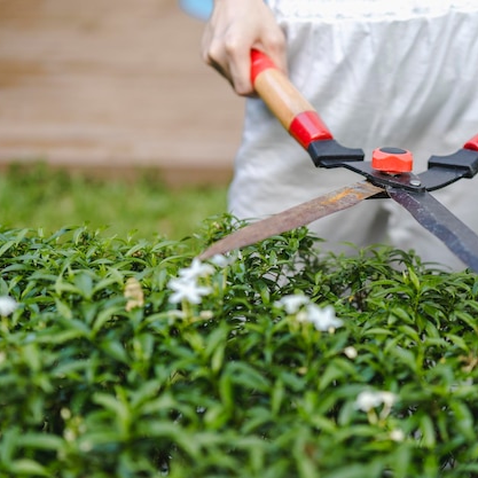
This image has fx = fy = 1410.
Query: In three-dimensional space, how far apart are the white flower near (187, 291) and the red pivot bolt near (391, 161)?
Options: 0.5 metres | 0.3 metres | 0.8 metres | 1.2 metres
Result: 0.3 metres
